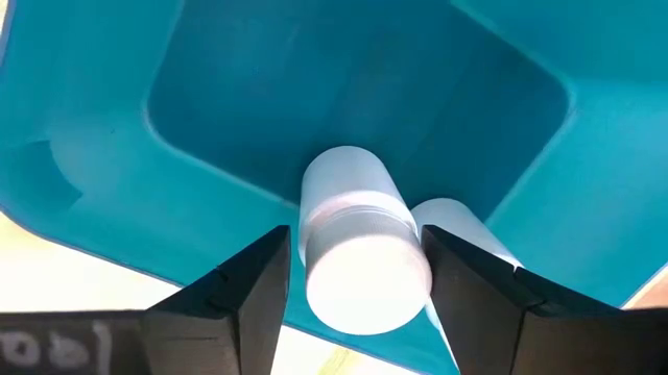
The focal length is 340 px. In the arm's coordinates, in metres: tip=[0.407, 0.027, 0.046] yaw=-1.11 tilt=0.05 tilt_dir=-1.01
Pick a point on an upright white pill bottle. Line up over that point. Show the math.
Upright white pill bottle: pixel (359, 250)
Where the gripper would land: (364, 241)
Error right in the image ≈ -0.004 m
Error up in the image ≈ 0.010 m (measured parallel to the ground, though from here the point appears below the landing spot)
Image right, in the arm's axes = (cos(yaw), sin(yaw)) = (cos(-1.11), sin(-1.11)) = (0.445, -0.896)
Image up, in the arm's axes = (-sin(yaw), cos(yaw)) = (0.896, 0.445)
Move = error right * image right + error up * image up = -0.004 * (0.445, -0.896) + 0.010 * (0.896, 0.445) = (0.007, 0.008) m
Target = tip + move = (0.407, 0.027) + (0.007, 0.008) = (0.414, 0.035) m
Length of the move = sqrt(0.007^2 + 0.008^2) = 0.011 m
Lined up to begin with (within 0.02 m)? 0.011 < 0.02, so yes
